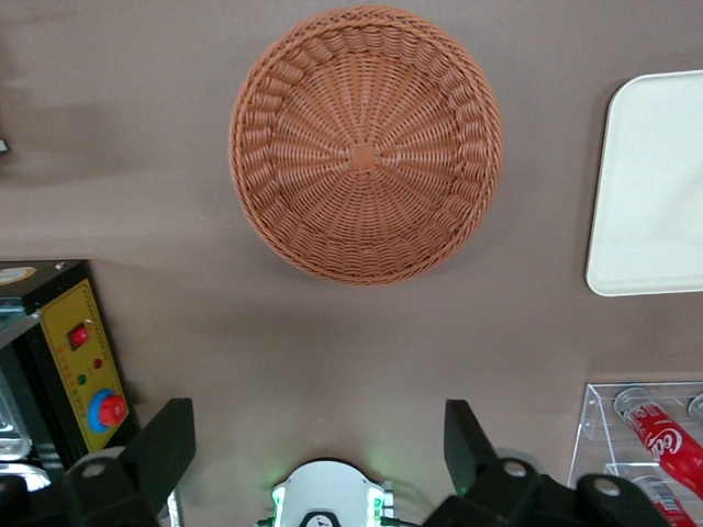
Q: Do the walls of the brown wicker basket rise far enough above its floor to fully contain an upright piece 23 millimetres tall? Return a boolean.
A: true
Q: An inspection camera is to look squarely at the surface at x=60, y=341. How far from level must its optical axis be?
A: about 0 degrees
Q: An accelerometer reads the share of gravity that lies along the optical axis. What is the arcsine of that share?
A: about 68 degrees
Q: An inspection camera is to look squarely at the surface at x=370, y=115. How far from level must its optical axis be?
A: about 90 degrees
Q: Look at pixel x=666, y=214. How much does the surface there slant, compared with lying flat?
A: about 0 degrees
